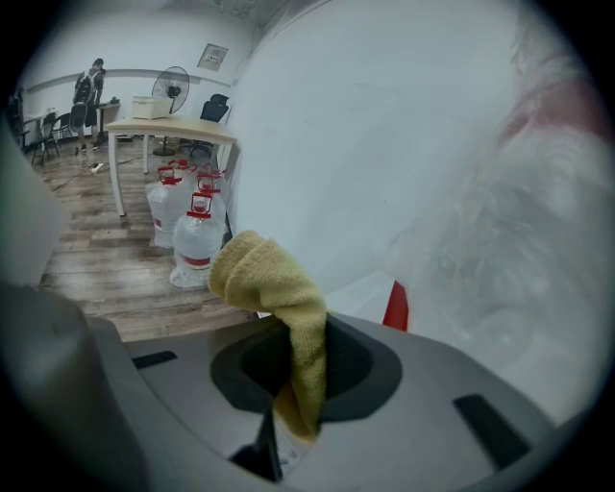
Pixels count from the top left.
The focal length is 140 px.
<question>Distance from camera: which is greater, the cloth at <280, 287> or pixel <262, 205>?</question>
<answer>pixel <262, 205></answer>
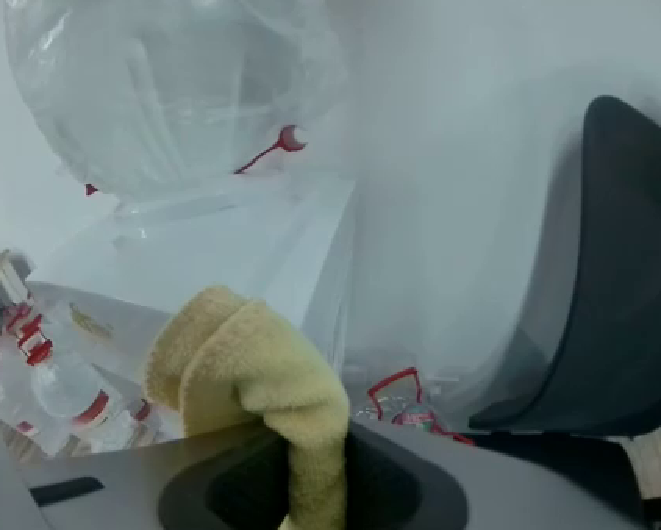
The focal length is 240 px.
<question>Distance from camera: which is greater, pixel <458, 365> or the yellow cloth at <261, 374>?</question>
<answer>pixel <458, 365></answer>
